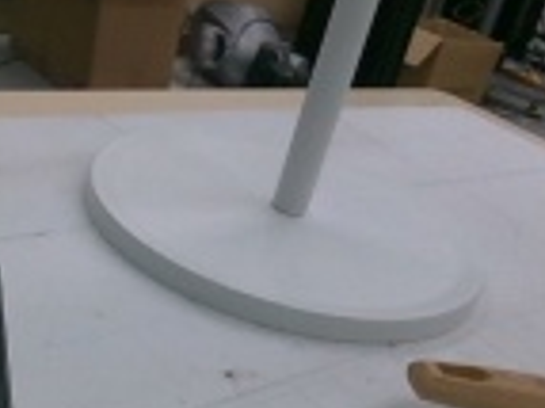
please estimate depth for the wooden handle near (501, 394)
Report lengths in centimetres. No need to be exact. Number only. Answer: 30
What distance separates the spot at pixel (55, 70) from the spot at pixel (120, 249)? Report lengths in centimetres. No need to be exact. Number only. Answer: 223
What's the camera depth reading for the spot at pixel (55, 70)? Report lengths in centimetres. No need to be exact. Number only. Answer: 248
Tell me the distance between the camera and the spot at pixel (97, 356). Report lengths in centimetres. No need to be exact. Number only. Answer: 30
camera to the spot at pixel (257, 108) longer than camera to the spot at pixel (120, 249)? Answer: Yes.
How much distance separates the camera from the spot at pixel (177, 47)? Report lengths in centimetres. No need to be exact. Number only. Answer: 271
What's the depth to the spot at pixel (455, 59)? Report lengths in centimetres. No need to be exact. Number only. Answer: 283
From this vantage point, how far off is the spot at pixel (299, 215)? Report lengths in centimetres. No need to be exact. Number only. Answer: 43
